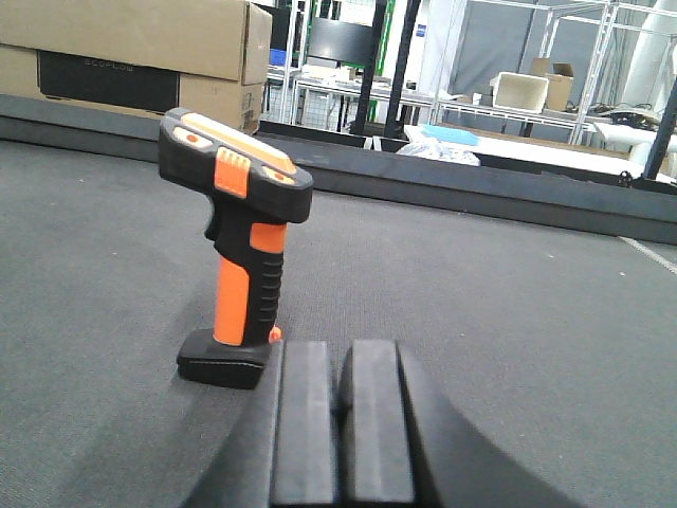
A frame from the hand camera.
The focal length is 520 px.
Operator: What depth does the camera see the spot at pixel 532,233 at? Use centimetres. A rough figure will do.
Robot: Approximately 88 centimetres.
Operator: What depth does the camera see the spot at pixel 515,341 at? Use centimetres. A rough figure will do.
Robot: Approximately 52 centimetres.
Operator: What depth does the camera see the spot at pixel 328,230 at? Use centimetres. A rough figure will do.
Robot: Approximately 75 centimetres.
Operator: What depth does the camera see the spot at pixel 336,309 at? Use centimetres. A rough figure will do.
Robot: Approximately 53 centimetres.
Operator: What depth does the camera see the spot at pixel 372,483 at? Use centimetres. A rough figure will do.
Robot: Approximately 7 centimetres.
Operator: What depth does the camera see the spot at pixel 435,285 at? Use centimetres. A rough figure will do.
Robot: Approximately 62 centimetres.
